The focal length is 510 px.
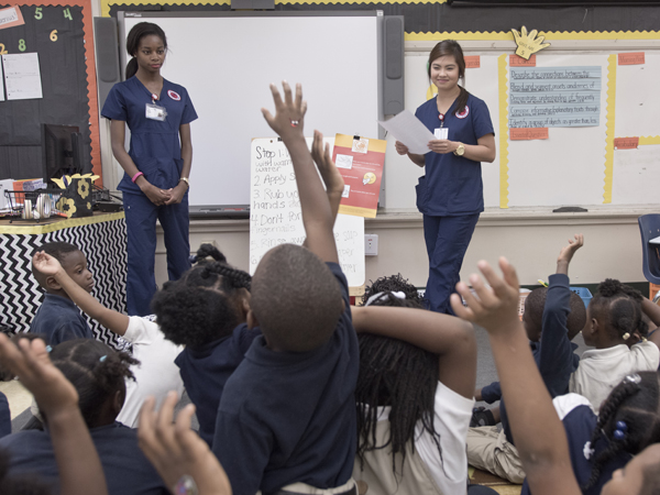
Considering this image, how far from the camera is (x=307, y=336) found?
0.72 meters

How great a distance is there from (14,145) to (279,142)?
5.70 feet

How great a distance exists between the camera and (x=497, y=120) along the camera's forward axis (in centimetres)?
347

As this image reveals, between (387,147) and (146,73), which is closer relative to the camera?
(146,73)

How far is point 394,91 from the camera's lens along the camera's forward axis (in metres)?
3.35

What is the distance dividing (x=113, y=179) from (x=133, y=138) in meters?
0.90

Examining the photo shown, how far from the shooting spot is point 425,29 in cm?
337

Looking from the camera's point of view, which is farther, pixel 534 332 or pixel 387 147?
pixel 387 147

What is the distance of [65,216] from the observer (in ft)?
8.51

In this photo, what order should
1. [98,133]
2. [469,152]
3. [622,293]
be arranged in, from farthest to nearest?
[98,133], [469,152], [622,293]

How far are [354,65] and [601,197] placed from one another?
1.96m

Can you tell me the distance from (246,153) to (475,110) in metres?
1.54

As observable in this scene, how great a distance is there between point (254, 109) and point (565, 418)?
2863 mm

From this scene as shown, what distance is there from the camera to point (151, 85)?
8.63ft

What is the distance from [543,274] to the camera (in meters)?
3.53

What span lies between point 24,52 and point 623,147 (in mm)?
4055

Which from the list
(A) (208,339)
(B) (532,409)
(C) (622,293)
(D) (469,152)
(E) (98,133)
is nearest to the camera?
(B) (532,409)

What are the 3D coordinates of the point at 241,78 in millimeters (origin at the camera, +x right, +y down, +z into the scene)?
(-578, -1102, 3311)

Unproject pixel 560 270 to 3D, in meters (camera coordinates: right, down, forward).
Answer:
(0.62, 0.06, 1.36)

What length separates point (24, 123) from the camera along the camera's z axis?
3.30 m

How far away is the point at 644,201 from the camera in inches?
142

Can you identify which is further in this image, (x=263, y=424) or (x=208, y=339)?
(x=208, y=339)

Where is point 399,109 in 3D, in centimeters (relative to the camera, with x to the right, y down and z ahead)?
(46, -91, 336)
